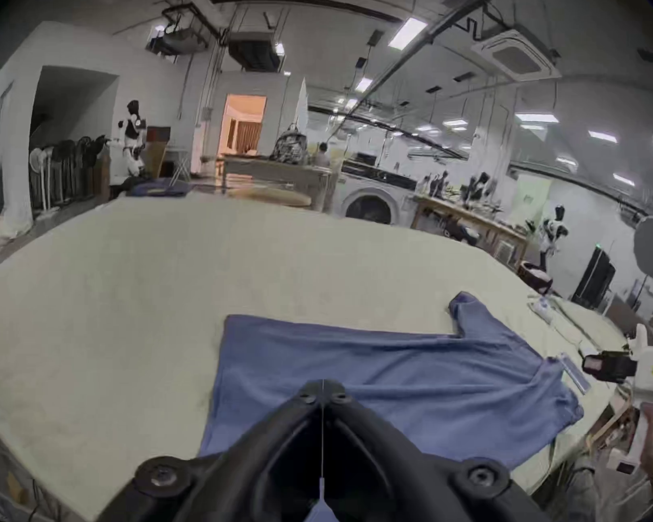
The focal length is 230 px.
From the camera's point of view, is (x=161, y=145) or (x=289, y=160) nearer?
(x=289, y=160)

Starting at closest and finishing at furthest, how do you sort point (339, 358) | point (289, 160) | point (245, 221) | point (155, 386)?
point (155, 386), point (339, 358), point (245, 221), point (289, 160)

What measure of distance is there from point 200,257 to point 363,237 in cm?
57.7

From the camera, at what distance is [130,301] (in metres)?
0.288

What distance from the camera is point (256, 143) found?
571.8 cm

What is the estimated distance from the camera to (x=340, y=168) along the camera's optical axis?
1.493m

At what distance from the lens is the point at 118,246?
41.0 centimetres

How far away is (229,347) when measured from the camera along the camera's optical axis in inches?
10.76

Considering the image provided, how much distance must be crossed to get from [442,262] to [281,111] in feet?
20.592

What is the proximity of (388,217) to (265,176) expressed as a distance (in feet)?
3.153

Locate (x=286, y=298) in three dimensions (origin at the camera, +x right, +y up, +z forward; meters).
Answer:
(-0.072, -0.068, 0.405)

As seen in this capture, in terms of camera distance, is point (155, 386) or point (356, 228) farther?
point (356, 228)

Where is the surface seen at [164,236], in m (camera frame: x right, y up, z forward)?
(-0.418, 0.070, 0.500)

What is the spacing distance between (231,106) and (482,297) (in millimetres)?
7085

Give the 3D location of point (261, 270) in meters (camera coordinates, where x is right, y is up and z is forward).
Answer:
(-0.138, -0.018, 0.475)

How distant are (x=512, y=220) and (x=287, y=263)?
5.815 m

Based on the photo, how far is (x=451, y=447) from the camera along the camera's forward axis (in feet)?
0.636

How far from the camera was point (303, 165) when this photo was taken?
64.26 inches

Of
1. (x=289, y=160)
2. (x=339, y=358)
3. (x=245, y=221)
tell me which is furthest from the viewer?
(x=289, y=160)

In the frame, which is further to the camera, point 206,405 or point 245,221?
point 245,221

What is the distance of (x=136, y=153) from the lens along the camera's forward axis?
2.465 m

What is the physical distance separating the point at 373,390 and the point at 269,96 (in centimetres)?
687.8

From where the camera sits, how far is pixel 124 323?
0.812ft
